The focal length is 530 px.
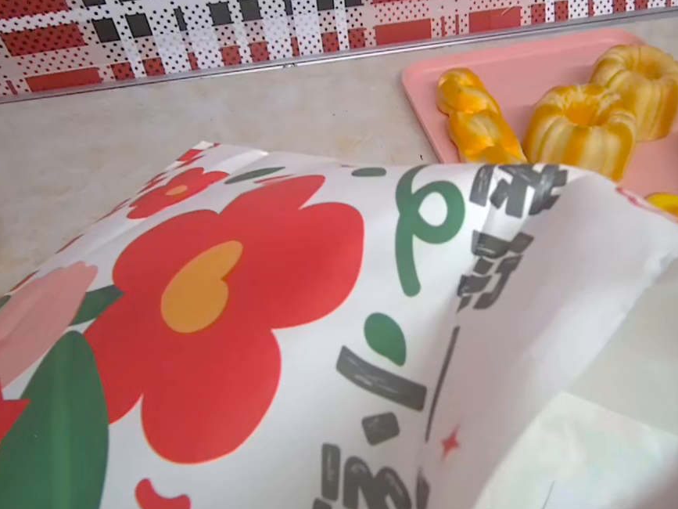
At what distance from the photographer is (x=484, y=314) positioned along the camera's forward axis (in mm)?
117

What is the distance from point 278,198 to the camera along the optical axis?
17.5 cm

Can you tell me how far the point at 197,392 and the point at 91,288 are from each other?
0.06 m

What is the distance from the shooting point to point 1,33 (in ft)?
1.83

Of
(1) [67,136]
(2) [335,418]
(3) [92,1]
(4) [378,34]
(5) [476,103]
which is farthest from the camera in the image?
(4) [378,34]

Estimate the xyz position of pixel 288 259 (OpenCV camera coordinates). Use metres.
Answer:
(-0.013, 0.002, 0.152)

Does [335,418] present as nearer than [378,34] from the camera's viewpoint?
Yes

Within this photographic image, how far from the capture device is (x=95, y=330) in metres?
0.16

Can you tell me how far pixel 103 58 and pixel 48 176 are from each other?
0.17 metres

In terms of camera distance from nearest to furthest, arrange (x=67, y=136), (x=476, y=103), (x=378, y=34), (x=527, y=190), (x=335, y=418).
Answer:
1. (x=335, y=418)
2. (x=527, y=190)
3. (x=476, y=103)
4. (x=67, y=136)
5. (x=378, y=34)

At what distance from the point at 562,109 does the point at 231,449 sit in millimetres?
380

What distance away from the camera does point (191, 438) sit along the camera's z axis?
0.13 m

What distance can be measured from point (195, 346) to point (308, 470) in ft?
0.14

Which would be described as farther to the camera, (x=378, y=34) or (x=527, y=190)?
(x=378, y=34)

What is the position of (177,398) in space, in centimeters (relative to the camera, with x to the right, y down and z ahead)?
(-3.7, 3.2, 13.3)

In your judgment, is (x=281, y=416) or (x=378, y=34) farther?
(x=378, y=34)

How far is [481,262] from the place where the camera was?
0.14 m

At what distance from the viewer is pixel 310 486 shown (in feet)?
0.38

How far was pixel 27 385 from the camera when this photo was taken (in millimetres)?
152

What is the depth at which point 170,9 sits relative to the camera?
1.860 feet

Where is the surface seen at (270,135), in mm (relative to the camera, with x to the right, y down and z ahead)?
(-57, -99, 491)

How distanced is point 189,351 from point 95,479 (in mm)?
33

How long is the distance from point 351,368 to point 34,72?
1.916ft
